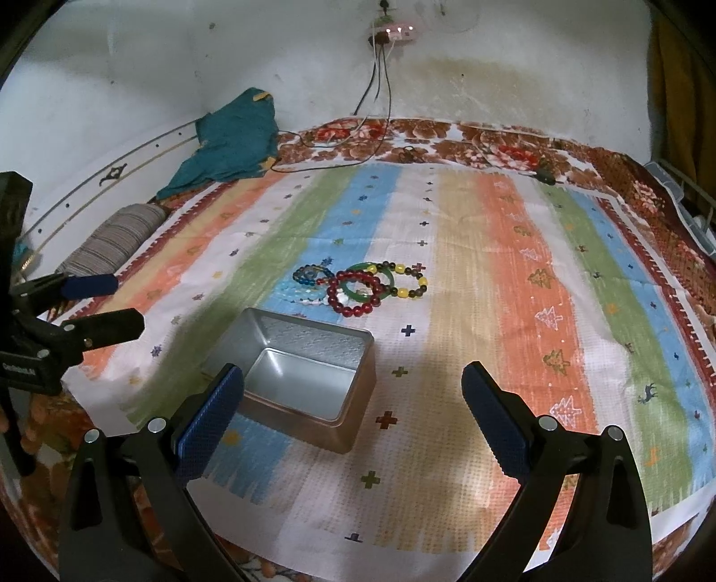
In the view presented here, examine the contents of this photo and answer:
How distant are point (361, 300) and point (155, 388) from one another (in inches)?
11.83

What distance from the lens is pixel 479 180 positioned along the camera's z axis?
2.027 feet

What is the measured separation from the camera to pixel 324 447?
8.30 inches

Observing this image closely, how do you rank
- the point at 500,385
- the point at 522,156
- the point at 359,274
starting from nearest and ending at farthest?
the point at 500,385 → the point at 359,274 → the point at 522,156

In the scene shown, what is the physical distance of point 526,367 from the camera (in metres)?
0.26

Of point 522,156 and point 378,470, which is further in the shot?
point 522,156

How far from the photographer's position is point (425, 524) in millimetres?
153

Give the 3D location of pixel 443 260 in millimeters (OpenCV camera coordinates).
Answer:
(128, -48, 397)

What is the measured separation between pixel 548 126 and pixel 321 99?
3.004 ft

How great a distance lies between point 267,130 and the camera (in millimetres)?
952

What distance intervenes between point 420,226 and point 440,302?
18.5 cm

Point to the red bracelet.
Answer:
[354,293]

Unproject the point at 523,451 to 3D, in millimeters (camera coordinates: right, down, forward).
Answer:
(47, 45, 58)

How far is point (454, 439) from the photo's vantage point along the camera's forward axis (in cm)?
21.0

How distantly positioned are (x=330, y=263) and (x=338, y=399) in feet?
0.74

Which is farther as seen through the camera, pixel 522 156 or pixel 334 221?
pixel 522 156

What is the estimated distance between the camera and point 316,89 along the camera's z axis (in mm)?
899

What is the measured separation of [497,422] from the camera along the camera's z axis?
0.08 metres
